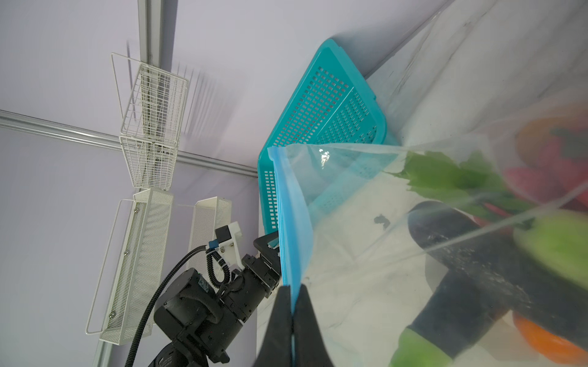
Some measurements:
| distance from camera to the point at (405,124) (cm) | 33.9 |
| the point at (385,40) distance from lens (cm) | 38.6 |
| the point at (390,30) observed depth (cm) | 37.0 |
